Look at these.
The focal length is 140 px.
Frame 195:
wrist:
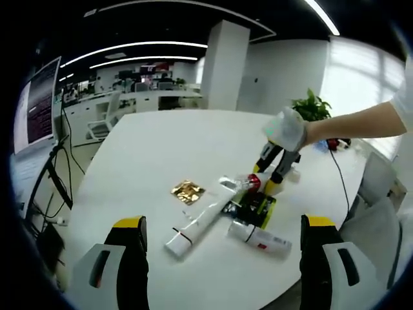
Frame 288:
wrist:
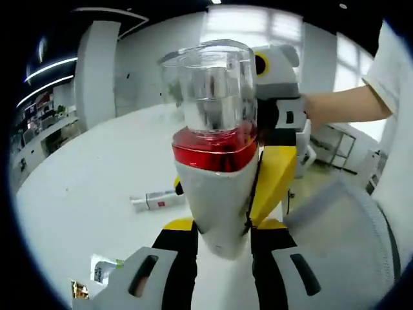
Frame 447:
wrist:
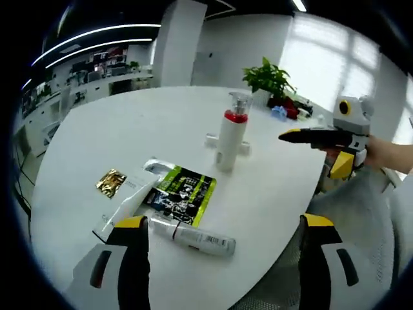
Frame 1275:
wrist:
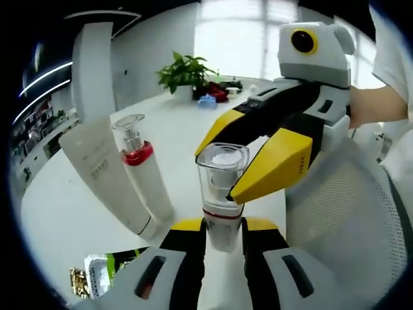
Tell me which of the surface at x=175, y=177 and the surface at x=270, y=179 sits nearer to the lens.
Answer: the surface at x=270, y=179
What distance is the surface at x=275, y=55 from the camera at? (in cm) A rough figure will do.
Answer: 150 cm
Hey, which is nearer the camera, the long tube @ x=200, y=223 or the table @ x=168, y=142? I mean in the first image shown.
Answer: the long tube
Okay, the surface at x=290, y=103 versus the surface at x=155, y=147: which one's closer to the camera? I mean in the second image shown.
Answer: the surface at x=290, y=103
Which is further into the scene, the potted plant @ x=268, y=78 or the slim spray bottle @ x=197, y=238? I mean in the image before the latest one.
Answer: the potted plant
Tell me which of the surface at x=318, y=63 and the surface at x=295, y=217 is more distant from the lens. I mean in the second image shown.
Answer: the surface at x=318, y=63
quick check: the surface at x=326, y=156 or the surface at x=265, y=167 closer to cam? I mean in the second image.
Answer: the surface at x=265, y=167
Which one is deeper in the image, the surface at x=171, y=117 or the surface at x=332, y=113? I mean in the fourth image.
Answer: the surface at x=171, y=117
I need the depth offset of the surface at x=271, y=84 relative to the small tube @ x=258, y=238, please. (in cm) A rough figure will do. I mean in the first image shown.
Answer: 233 cm
